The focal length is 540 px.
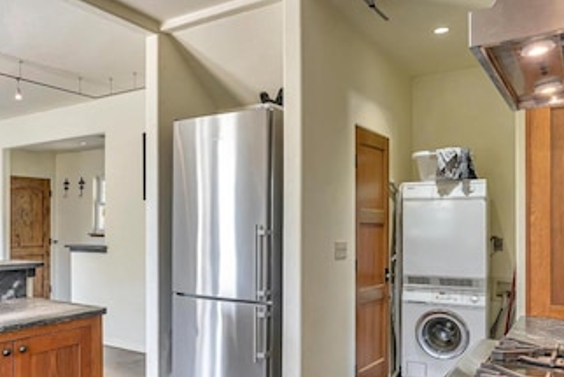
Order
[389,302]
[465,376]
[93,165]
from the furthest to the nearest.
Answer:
[93,165], [389,302], [465,376]

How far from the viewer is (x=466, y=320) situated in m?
4.45

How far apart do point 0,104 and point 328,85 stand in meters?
4.14

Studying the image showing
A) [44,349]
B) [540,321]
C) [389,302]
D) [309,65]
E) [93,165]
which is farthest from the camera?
[93,165]

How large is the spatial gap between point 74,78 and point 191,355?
118 inches

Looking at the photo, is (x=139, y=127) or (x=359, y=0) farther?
(x=139, y=127)

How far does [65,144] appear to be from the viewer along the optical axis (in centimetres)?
651

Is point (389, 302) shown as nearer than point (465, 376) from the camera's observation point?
No

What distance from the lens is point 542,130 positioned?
2684 millimetres

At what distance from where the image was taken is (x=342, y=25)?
3916 mm

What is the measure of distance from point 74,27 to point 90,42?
1.10ft

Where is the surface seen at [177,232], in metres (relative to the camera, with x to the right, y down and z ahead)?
(-0.72, 0.30, 3.62)

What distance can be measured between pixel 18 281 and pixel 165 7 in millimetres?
1996

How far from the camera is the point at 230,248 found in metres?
3.41

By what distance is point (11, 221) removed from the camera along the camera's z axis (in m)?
6.79

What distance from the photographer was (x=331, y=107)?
3703 mm

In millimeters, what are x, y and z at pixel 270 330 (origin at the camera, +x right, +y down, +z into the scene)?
(-81, 878, 3293)

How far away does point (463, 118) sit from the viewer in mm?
5295

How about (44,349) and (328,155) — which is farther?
(328,155)

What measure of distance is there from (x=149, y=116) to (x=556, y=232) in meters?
2.51

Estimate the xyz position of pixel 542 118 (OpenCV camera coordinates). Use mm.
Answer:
(1124, -296, 2689)

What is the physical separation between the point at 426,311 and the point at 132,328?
2.93 m

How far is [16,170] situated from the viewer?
695 centimetres
